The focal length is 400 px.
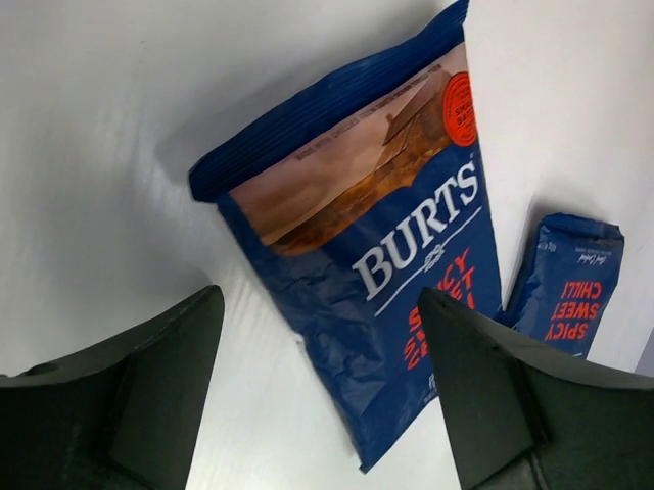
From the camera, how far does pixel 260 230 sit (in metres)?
0.127

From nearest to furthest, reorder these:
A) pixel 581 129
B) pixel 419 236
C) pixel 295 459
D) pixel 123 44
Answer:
pixel 123 44, pixel 419 236, pixel 295 459, pixel 581 129

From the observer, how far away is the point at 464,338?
0.105 metres

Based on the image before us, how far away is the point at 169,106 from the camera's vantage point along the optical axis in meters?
0.123

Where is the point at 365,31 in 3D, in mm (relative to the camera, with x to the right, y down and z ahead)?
(14, -86, 156)

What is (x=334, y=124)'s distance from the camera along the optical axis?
134mm

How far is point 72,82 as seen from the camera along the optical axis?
4.25 inches

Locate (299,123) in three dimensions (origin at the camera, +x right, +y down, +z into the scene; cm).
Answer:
(-0.9, -4.0, 12.8)

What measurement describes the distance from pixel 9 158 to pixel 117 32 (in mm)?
45

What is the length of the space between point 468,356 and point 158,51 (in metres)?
0.123

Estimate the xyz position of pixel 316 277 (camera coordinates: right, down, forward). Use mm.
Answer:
(-4, 10, 141)

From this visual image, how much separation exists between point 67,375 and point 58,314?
0.208 ft

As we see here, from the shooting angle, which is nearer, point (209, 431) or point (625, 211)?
point (209, 431)

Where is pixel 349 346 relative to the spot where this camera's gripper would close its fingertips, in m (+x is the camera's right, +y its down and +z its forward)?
(0.011, 0.021, 0.016)

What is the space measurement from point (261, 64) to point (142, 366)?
0.104m

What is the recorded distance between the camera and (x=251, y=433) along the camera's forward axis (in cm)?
17.8

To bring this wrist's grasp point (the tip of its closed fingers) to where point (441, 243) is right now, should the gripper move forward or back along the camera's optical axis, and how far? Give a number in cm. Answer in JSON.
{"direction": "forward", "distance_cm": 2.5}

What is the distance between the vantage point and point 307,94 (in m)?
0.128

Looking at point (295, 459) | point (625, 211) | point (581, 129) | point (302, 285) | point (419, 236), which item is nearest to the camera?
point (302, 285)

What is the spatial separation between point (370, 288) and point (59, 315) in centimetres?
10.4

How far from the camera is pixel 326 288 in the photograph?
14.5cm

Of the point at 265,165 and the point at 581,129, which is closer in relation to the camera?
the point at 265,165

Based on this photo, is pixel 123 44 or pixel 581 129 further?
pixel 581 129

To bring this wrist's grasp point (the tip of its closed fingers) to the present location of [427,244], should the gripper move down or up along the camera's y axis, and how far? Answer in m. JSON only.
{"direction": "up", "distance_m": 0.021}

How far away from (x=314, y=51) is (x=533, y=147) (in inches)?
6.50

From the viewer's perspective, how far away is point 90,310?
0.414 ft

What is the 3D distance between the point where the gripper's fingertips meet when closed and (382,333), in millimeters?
34
